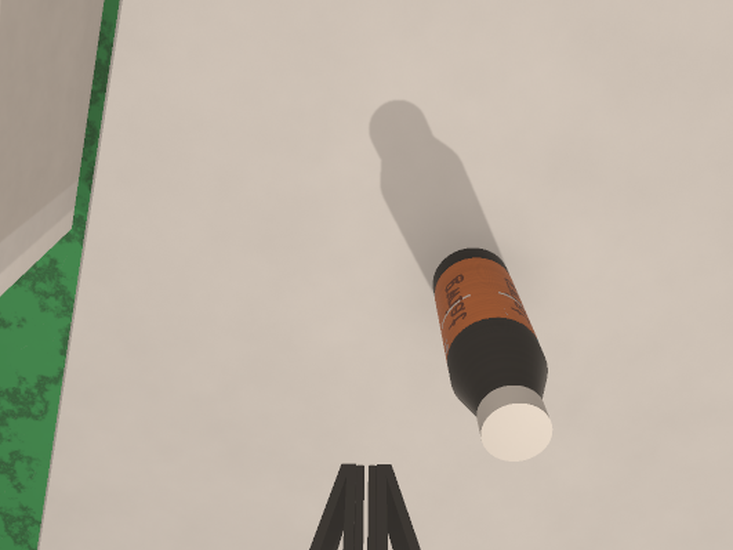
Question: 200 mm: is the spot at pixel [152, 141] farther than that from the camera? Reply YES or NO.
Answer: YES

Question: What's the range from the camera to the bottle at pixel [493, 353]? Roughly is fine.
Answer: It's roughly 321 mm from the lens.

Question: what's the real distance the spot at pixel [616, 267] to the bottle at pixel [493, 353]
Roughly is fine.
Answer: That's roughly 145 mm.

